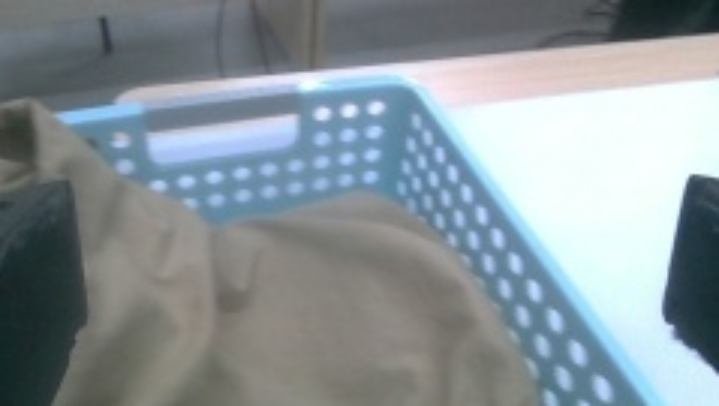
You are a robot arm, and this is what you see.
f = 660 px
**Question:** Where along the depth axis is the basket near column 485, row 212, counting from the camera (mm)? Leave out the unit.
**Answer:** 294

**Question:** What's the distance from my viewpoint to the cloth near column 305, row 347 (mm)? Leave out the unit.
**Answer:** 290

**Question:** Where along the depth axis is the point at column 22, row 272, counting from the camera (mm)? Leave out the unit.
**Answer:** 74

**Question:** Which is closer to where the photo was taken from, the point at column 428, row 365 or the point at column 344, row 13?
**Answer:** point at column 428, row 365

**Question:** between the point at column 172, row 251 and the point at column 392, row 37 which is further from camera
**Answer:** point at column 392, row 37

**Question:** Is it the case that the point at column 540, row 37 is closer to the camera than the point at column 302, row 326? (Y/N)
**Answer:** N

